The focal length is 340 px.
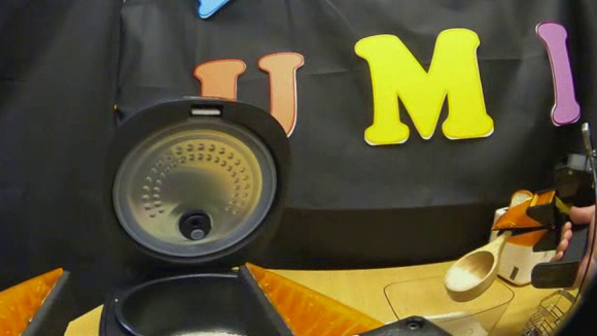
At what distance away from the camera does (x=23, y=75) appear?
2.003ft

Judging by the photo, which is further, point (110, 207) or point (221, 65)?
point (221, 65)

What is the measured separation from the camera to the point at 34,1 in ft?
1.954

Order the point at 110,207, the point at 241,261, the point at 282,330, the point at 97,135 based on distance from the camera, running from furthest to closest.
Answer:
the point at 97,135, the point at 241,261, the point at 110,207, the point at 282,330

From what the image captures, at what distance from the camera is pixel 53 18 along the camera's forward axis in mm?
666

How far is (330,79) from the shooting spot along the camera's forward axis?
805mm

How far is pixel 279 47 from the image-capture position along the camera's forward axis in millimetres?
840

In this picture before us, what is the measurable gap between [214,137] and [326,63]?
55.1 centimetres

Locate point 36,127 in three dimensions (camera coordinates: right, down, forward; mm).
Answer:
(-688, -116, 665)

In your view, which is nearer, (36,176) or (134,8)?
(36,176)

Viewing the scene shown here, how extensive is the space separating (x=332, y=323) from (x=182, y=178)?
0.298 meters

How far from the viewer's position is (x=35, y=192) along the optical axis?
0.671 m

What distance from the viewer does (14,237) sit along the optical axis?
0.617m

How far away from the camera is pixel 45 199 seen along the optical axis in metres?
0.699

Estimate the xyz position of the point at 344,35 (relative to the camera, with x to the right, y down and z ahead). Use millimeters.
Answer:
(143, -367, 788)

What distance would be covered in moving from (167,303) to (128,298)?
7.3cm

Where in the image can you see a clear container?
[450,305]

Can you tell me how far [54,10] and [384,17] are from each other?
948mm
